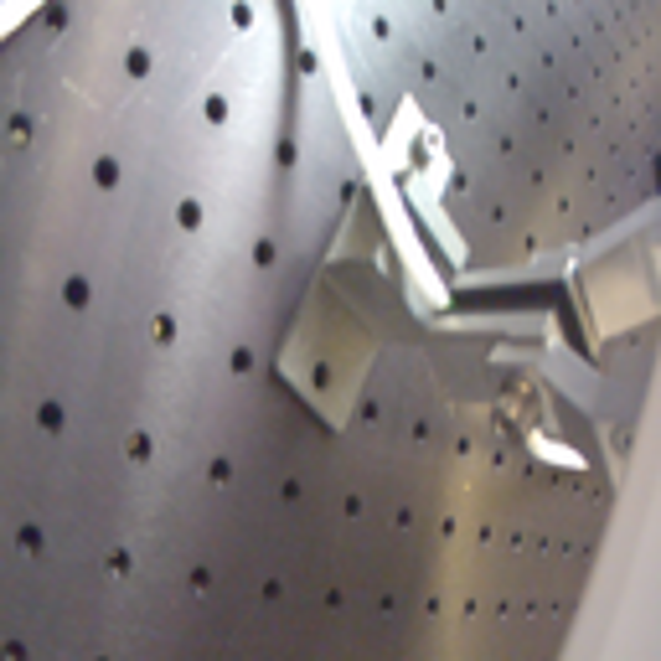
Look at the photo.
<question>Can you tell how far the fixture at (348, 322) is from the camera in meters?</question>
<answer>0.173</answer>
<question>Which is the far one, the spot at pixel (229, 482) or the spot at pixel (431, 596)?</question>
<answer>spot at pixel (431, 596)</answer>
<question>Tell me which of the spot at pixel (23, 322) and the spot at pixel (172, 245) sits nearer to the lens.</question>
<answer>spot at pixel (23, 322)</answer>
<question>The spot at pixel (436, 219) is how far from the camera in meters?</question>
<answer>0.159</answer>
